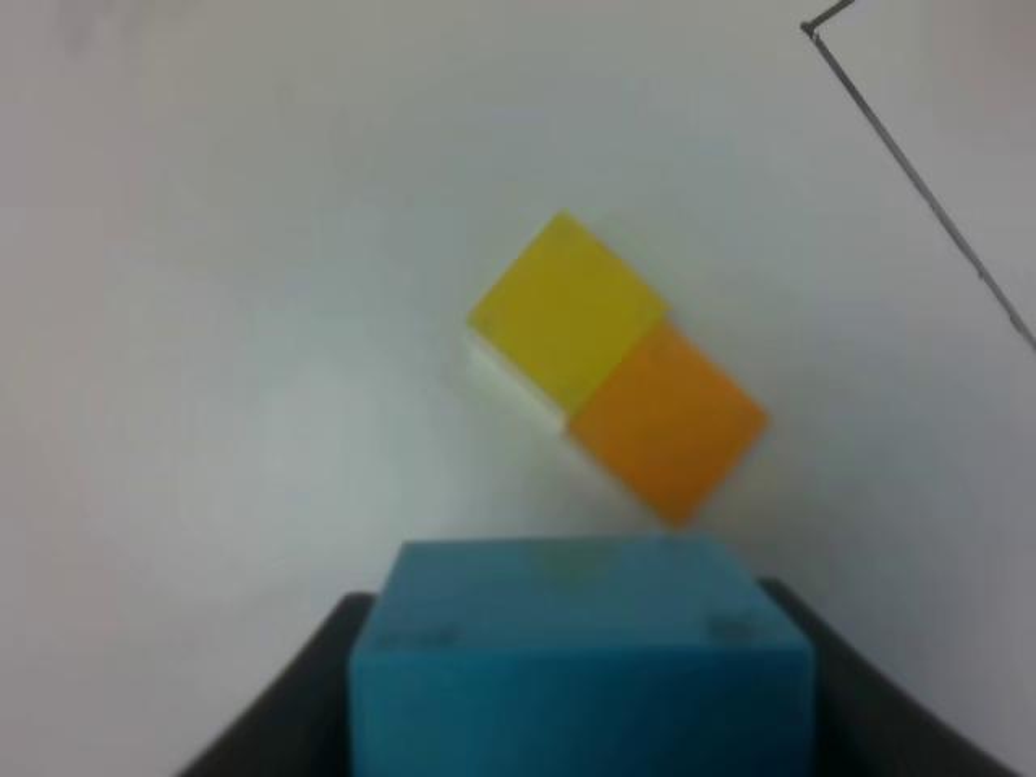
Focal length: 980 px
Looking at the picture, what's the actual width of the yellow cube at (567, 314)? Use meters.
0.040 m
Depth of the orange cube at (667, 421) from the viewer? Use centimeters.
28.3 cm
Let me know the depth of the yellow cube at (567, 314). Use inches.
10.7 in
